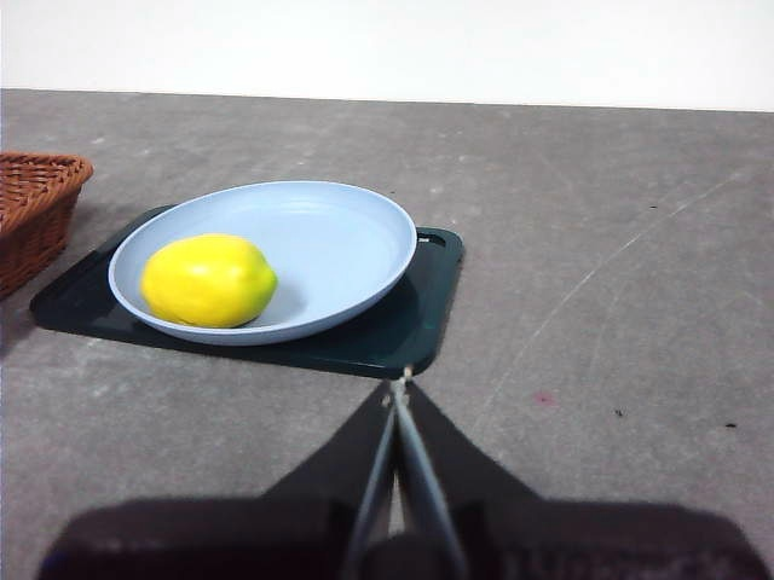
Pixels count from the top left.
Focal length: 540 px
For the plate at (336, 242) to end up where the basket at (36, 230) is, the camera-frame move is 20.1 centimetres to the left, 0.6 centimetres up and 3.0 centimetres back.
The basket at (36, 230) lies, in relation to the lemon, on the left side of it in the image.
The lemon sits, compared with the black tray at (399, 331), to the left in the photo.
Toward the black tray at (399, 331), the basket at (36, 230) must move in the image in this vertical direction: down.
